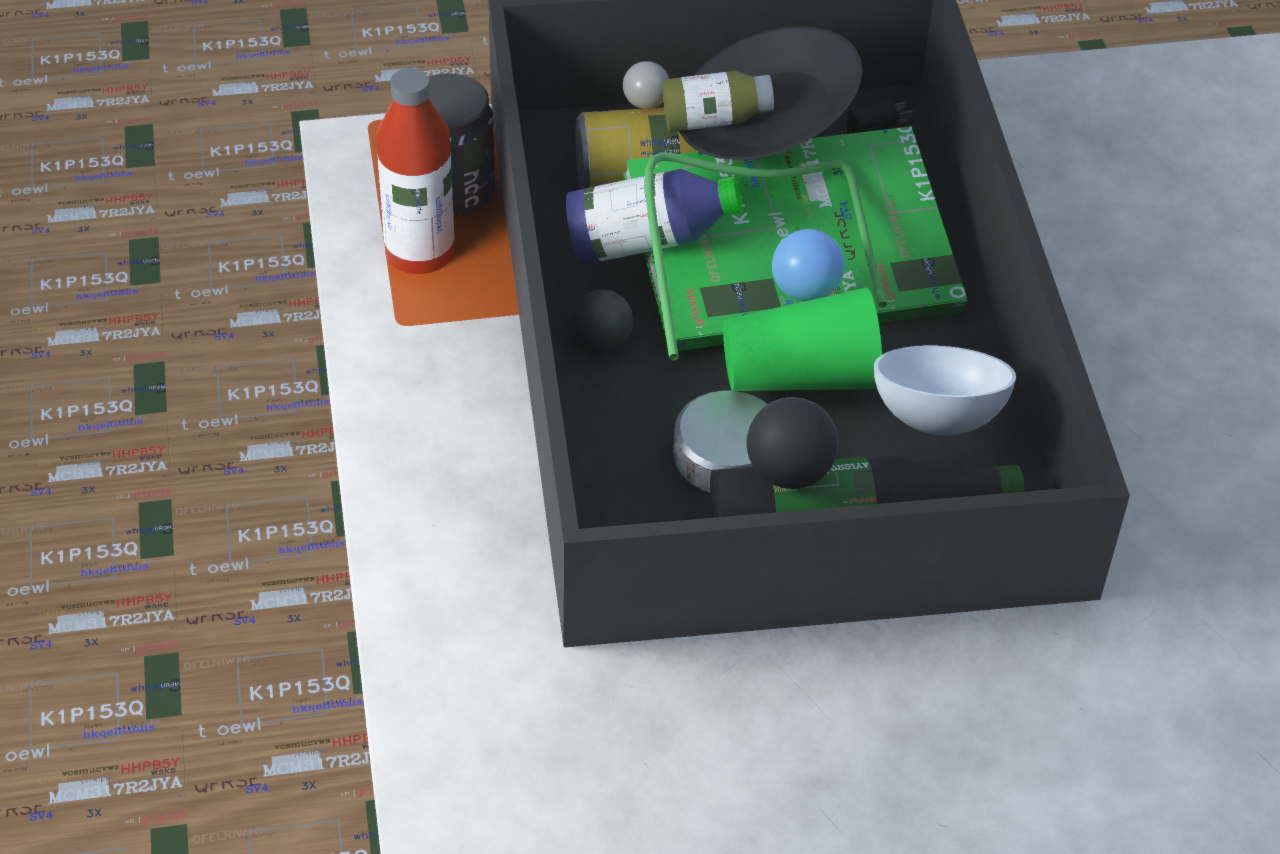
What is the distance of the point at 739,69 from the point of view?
6.532 ft

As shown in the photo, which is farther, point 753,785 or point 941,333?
point 941,333

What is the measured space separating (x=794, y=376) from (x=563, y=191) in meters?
0.329

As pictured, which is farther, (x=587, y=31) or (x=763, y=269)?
(x=587, y=31)

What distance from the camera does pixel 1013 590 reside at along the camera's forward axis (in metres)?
1.712

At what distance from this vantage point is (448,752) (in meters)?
1.630

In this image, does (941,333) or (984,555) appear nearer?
(984,555)

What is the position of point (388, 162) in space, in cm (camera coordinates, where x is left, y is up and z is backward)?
(20.0, 21.0, -186.0)

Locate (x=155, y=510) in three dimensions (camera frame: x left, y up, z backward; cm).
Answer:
(59.1, -10.2, -285.6)

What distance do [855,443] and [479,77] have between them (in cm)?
172.0

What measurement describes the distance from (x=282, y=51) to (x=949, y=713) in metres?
2.073

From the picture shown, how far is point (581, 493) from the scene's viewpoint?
1.786m

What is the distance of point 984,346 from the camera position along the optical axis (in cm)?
190.2

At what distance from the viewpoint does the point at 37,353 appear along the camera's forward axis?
9.926ft

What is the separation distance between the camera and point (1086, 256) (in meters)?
1.980

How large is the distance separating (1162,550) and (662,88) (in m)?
0.560

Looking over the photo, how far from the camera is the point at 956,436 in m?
1.835
